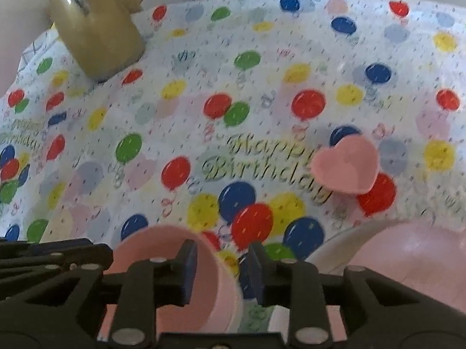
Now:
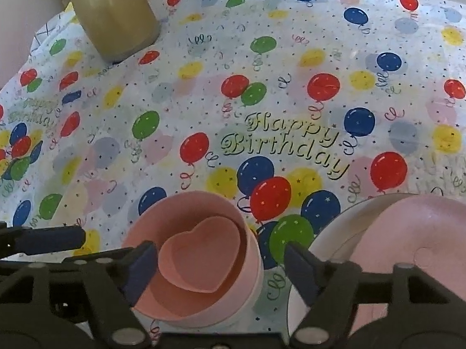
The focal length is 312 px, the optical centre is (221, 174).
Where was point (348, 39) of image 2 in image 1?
[336, 51]
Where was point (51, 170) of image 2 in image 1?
[37, 195]
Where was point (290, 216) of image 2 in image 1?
[272, 244]
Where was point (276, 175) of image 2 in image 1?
[258, 201]
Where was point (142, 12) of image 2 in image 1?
[125, 29]
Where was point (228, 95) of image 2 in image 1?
[210, 116]
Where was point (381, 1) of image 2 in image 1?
[369, 8]
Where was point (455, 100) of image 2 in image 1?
[448, 112]
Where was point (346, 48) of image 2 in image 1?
[333, 61]
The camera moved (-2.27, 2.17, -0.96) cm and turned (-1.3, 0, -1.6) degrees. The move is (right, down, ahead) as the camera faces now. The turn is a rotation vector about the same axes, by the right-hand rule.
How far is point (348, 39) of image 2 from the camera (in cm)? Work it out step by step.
Same point in image 1: (336, 51)
Lens distortion: too large to triangulate
Estimated depth ≈ 43.9 cm
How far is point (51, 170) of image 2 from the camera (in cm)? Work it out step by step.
Same point in image 1: (37, 195)
Lens distortion: too large to triangulate
Estimated depth ≈ 45.2 cm
